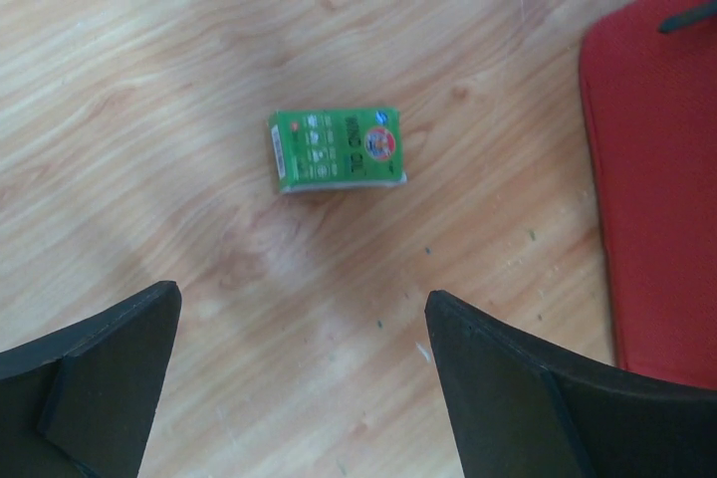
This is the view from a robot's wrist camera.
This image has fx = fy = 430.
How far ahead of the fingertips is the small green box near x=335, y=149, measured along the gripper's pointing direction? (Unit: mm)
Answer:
Estimated 74 millimeters.
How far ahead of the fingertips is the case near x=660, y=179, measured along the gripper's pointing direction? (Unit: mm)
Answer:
Estimated 81 millimeters.
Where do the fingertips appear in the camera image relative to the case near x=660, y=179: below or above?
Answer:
The fingertips appear below the case near x=660, y=179 in the camera image.
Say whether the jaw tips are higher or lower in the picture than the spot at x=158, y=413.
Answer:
The jaw tips are higher in the picture.
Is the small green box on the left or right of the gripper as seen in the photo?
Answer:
Going by the photo, right.
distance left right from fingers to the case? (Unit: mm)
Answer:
Probably 177 millimeters to the right.
